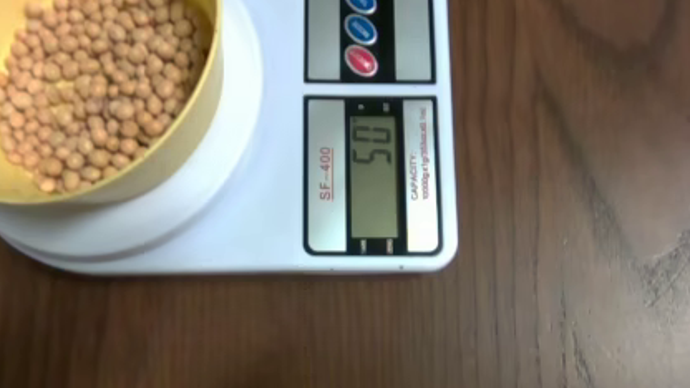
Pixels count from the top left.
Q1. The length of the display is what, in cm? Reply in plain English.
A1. The maximum extent of the display is roughly 5.1cm.

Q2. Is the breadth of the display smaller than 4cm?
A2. yes

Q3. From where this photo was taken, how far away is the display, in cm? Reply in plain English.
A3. The estimated depth of the display from the camera is 22.0cm.

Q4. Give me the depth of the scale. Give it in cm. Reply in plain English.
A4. As far as I can tell, the scale is 21.6cm from the camera.

